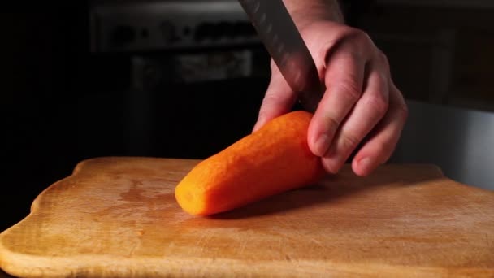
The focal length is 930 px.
1. How wide do my fingers need to spread to hold the carrot located at (253, 167)?
About 0.047 metres
2. Depth to the carrot located at (253, 167), please.
About 0.692 metres
